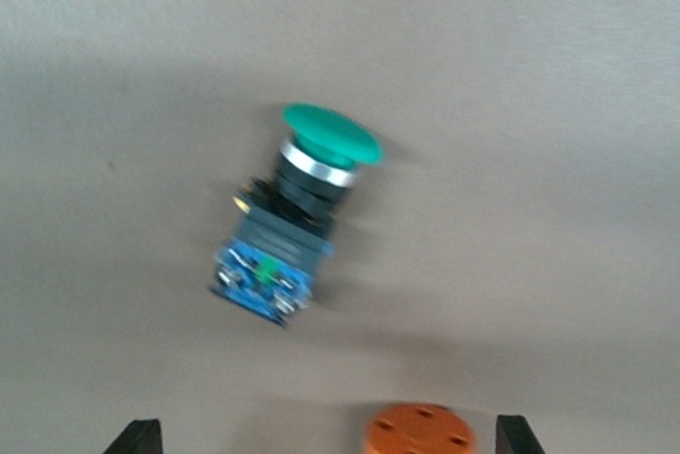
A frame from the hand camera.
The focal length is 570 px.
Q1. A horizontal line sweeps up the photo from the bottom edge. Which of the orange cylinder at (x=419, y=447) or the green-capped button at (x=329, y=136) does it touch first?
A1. the orange cylinder

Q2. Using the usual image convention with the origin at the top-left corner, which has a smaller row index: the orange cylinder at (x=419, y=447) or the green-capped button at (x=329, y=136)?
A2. the green-capped button

